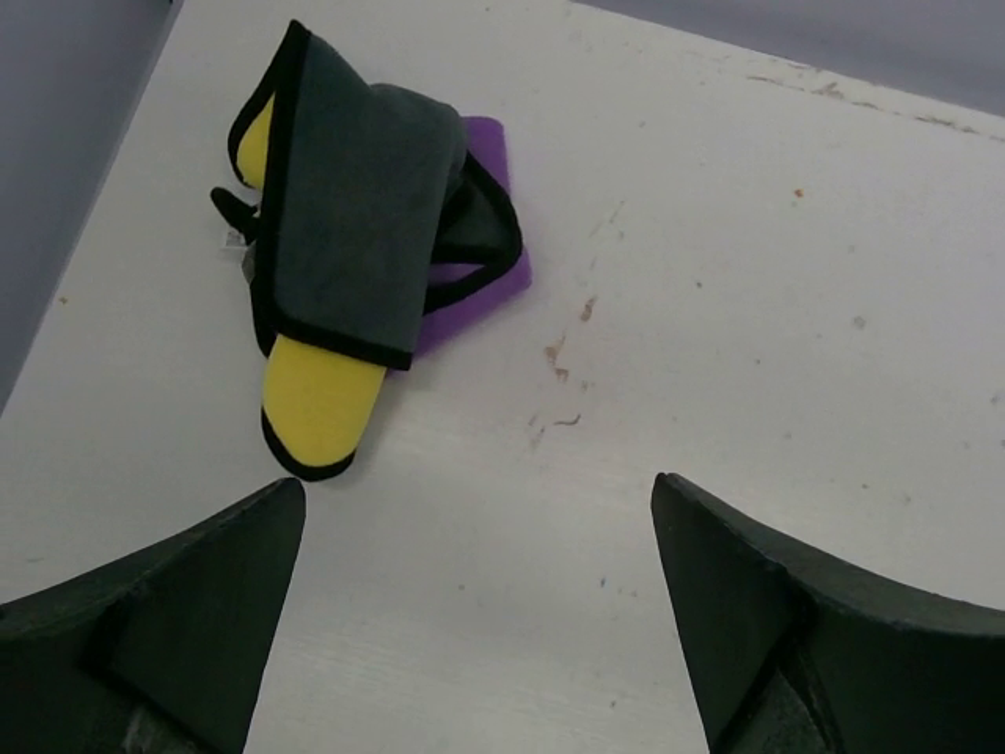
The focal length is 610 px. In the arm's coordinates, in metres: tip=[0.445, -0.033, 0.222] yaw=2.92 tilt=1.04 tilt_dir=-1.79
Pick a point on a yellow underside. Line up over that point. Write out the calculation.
Yellow underside: at (319, 393)
Spot straight below the gripper: (496, 496)
Gap right in the image ≈ -0.088 m
Gap up in the image ≈ 0.050 m
Image right, in the arm's axes = (cos(yaw), sin(yaw)) = (cos(2.92), sin(2.92)) = (-0.976, 0.220)
Image up, in the arm's axes = (-sin(yaw), cos(yaw)) = (-0.220, -0.976)
Move = gap right × image right + gap up × image up = -0.088 × (-0.976, 0.220) + 0.050 × (-0.220, -0.976) = (0.075, -0.068) m
Target = tip + move = (0.445, -0.033) + (0.075, -0.068) = (0.520, -0.101) m
Distance to move = √(0.075² + (-0.068)²) = 0.101 m
Lined up to begin with (within 0.02 m)? 0.101 ≥ 0.02, so no
